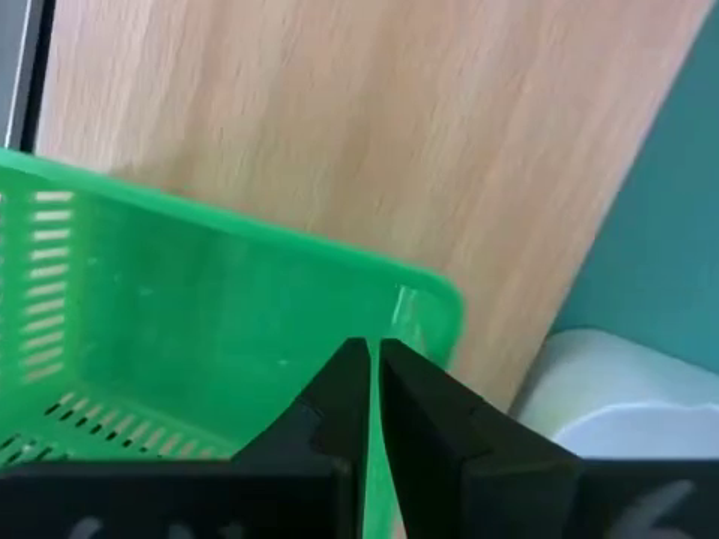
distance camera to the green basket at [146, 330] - 0.207 m
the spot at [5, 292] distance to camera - 0.171 m
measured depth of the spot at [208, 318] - 0.201 m
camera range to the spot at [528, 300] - 0.172 m
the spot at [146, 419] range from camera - 0.207 m
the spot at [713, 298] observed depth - 0.197 m
